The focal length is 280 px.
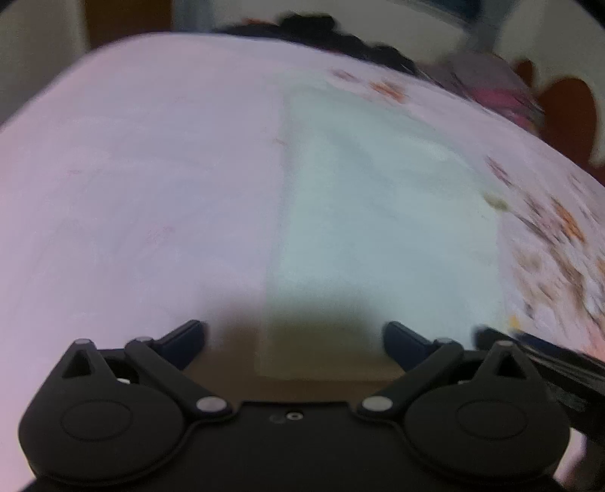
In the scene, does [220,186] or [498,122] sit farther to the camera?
[498,122]

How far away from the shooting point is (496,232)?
24.3cm

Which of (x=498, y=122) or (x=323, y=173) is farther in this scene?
(x=498, y=122)

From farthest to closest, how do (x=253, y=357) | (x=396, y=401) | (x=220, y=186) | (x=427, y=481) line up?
(x=220, y=186), (x=253, y=357), (x=396, y=401), (x=427, y=481)

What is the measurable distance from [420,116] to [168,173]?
0.339 meters

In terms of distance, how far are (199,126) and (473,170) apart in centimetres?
32.5

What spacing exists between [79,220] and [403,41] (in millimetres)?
2050

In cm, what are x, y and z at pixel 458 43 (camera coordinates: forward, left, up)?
(126.4, -113.1, 147.7)

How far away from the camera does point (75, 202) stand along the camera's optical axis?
0.179m

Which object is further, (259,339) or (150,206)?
(150,206)

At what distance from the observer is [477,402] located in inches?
2.05

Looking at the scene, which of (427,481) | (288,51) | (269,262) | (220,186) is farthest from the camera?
(288,51)

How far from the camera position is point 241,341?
15.5 centimetres

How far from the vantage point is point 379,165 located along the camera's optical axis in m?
0.247

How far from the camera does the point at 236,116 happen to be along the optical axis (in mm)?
266

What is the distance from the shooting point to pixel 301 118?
27.5 cm

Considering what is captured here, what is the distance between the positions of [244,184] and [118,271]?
0.117 m

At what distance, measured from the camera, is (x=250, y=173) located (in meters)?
0.225

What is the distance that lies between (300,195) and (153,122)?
0.180m

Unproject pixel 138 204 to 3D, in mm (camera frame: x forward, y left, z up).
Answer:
(190, 120, 41)

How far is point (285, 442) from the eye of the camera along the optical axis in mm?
49

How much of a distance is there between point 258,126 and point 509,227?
0.983 ft

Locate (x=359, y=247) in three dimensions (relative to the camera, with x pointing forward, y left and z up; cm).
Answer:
(19.5, -4.5, 0.7)
